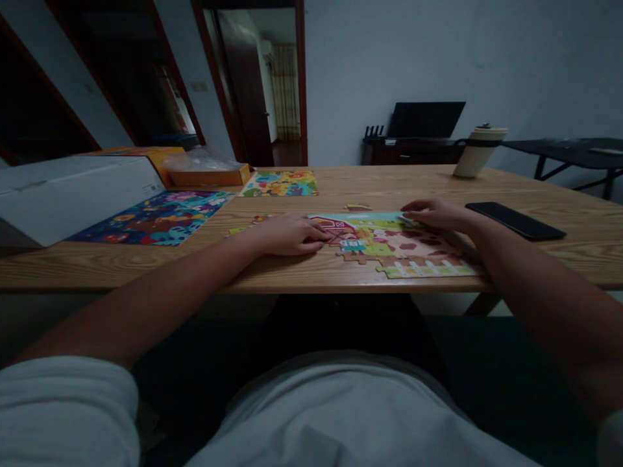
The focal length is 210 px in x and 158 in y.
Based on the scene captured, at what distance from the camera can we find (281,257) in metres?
0.326

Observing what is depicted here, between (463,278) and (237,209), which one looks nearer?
(463,278)

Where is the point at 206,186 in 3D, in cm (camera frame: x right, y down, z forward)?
(-33.8, -20.0, 65.0)

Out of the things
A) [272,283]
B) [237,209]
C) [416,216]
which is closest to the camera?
[272,283]

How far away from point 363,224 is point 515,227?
28.4 centimetres

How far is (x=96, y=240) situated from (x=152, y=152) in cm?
38.6

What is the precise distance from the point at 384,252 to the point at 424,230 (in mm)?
126

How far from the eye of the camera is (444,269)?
12.46 inches

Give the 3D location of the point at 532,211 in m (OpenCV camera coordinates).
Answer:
(0.505, -0.068, 0.475)

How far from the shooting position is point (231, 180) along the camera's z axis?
2.125 ft

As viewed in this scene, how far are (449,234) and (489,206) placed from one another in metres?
0.211

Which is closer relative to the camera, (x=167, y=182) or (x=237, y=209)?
(x=237, y=209)

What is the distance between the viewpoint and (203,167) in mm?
566

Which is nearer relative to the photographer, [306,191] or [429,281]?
[429,281]

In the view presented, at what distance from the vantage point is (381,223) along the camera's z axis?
1.436ft

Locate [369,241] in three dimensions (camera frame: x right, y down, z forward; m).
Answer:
(0.106, 0.020, 0.380)

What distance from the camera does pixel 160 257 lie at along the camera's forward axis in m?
0.345

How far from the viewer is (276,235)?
297mm

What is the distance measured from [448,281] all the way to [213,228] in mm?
432

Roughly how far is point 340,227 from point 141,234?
39.6 centimetres

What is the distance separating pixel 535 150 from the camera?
57.45 inches

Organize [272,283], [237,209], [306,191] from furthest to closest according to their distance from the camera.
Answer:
[306,191] → [237,209] → [272,283]

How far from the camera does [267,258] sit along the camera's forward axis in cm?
31.8
